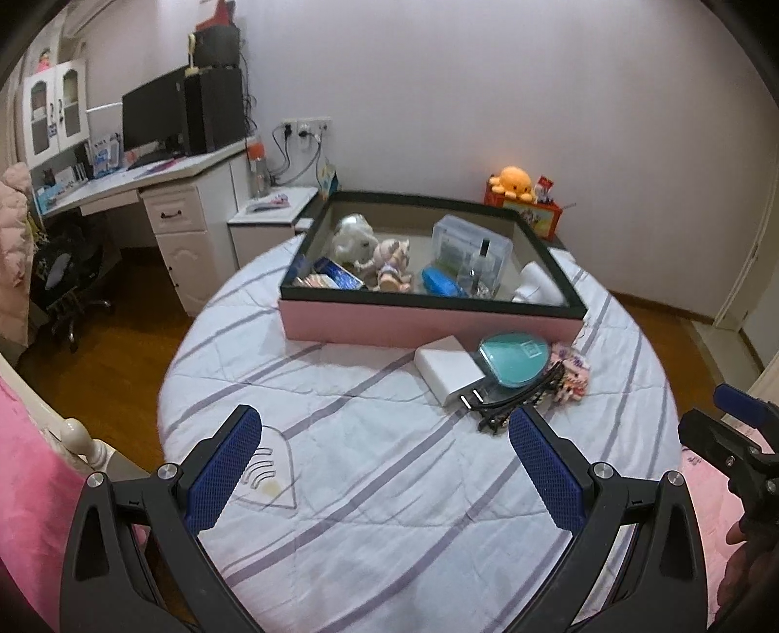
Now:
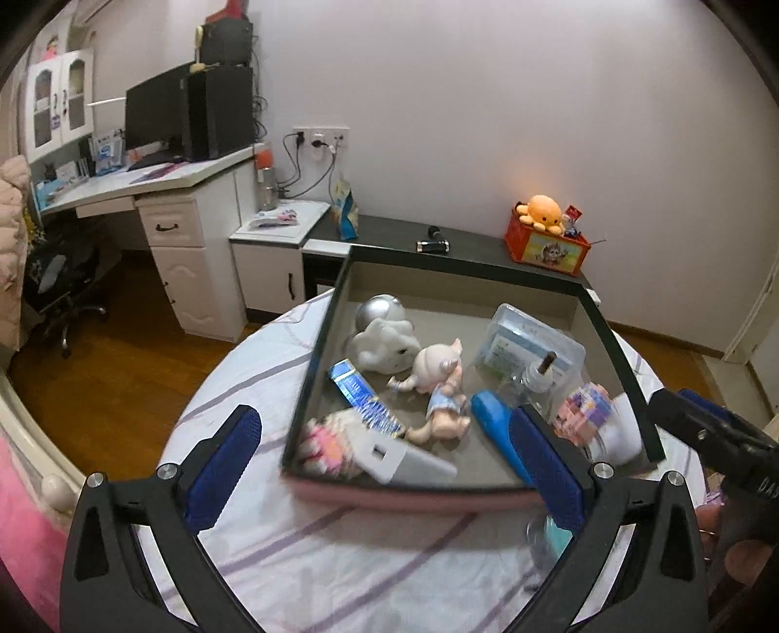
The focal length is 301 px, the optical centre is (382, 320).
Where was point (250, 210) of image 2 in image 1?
[246, 197]
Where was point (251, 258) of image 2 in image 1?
[248, 239]
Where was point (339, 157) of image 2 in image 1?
[324, 145]
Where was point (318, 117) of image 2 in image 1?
[303, 110]
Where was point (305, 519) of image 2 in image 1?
[294, 349]
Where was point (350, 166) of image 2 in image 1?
[334, 152]
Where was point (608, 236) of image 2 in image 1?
[578, 201]
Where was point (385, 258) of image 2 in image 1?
[357, 197]
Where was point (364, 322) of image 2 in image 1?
[339, 229]
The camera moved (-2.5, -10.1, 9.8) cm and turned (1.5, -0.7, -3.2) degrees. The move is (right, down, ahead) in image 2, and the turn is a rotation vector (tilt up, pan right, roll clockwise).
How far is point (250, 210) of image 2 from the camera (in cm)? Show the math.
Same point in image 1: (246, 197)
Lens distortion: too large to triangulate
Depth by eye ≈ 111.5 cm
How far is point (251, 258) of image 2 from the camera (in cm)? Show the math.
Same point in image 1: (248, 239)
Lens distortion: too large to triangulate
Depth by eye ≈ 105.6 cm
